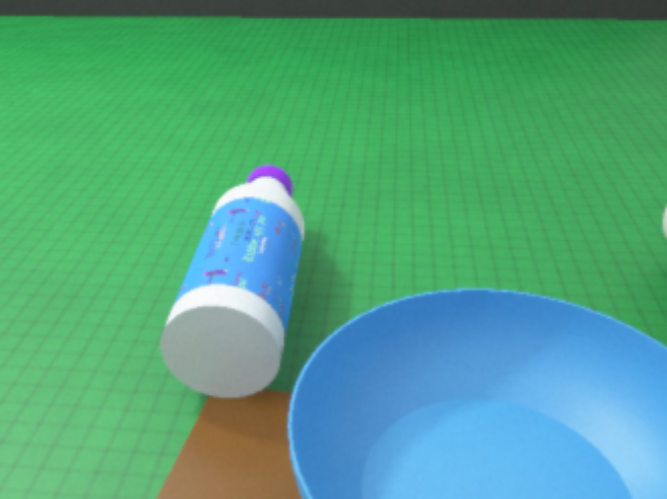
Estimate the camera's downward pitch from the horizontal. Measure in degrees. 32 deg.
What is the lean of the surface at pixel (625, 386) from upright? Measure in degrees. 32 deg.
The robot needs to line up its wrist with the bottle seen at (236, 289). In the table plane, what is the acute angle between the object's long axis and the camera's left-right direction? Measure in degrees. 87 deg.
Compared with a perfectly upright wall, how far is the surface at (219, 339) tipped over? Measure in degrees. 0 deg.
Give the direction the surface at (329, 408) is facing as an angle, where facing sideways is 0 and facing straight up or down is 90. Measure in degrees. 34 deg.
